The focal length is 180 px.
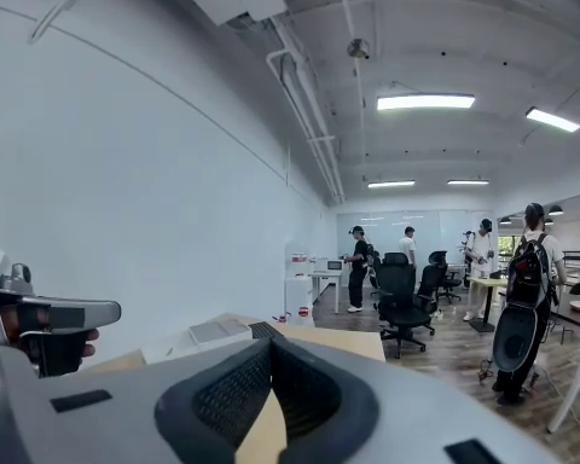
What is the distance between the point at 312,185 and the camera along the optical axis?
3770mm

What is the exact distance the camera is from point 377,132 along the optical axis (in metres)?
3.433

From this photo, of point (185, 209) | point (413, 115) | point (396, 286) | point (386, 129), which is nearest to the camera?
point (185, 209)

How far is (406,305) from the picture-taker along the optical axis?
6.327 ft

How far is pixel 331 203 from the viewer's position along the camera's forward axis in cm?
522.3

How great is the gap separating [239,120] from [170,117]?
0.759 meters

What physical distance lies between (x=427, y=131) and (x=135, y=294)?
491.2 cm

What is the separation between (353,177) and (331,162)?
2.310m

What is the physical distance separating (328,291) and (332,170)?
9.873 feet

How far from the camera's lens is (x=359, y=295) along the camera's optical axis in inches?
128.81

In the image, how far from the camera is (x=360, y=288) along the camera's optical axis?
129.53 inches

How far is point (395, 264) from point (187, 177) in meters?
2.332

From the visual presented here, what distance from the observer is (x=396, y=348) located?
1.698m

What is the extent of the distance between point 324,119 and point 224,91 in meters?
1.237

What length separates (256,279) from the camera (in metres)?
1.581

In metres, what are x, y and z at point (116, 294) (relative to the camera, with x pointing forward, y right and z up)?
(0.526, -0.698, -0.240)

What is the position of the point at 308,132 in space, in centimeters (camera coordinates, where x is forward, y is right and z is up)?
(220.3, 25.0, 127.5)

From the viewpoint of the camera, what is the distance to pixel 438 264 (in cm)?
190.3

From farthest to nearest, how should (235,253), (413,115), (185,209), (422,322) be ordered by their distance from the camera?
1. (413,115)
2. (422,322)
3. (235,253)
4. (185,209)

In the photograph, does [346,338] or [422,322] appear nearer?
[346,338]

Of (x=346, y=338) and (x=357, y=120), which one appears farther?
(x=357, y=120)

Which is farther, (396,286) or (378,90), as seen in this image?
(378,90)

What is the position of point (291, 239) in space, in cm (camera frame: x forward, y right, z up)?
(248.7, 2.6, -10.7)
